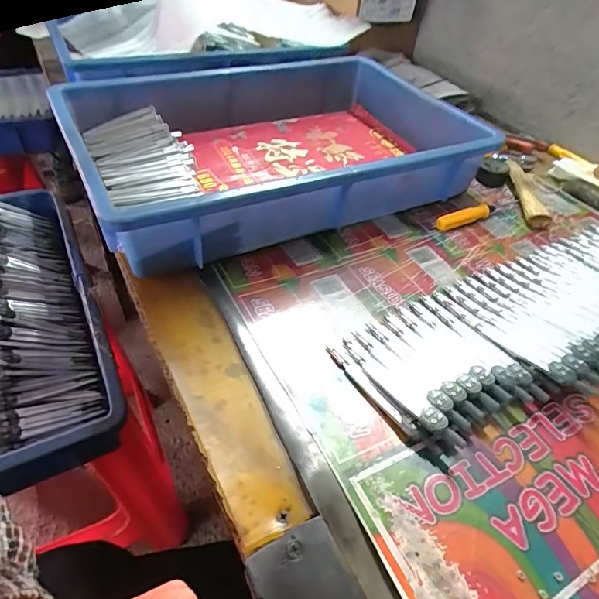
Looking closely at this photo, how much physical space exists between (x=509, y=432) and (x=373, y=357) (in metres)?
0.108

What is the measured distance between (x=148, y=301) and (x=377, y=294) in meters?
0.204

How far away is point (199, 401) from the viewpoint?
30.0 cm

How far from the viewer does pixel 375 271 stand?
41.5 centimetres

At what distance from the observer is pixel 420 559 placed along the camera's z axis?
9.55 inches

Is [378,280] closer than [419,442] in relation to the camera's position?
No

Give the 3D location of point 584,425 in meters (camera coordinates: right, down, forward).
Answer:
(0.208, 0.092, 0.314)

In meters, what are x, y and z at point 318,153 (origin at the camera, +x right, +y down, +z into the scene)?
(0.025, -0.190, 0.561)

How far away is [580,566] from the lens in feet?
0.814

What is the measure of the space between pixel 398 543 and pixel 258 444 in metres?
0.102

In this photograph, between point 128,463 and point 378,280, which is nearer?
point 378,280

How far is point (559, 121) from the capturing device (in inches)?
23.99

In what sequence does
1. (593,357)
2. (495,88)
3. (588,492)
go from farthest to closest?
(495,88) → (593,357) → (588,492)

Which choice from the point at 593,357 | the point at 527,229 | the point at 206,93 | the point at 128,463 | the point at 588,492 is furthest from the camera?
the point at 128,463

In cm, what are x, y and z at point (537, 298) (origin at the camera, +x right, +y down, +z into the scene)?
(21.0, -0.1, 38.0)

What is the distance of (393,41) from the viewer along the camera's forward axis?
0.728 metres

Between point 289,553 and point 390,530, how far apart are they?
0.062m

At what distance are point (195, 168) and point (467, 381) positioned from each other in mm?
368

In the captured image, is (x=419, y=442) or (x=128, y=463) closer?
(x=419, y=442)

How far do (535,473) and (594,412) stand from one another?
0.079 meters

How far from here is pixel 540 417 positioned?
1.034 ft

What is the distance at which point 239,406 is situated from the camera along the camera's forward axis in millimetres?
301

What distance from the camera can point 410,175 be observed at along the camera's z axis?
0.431 meters
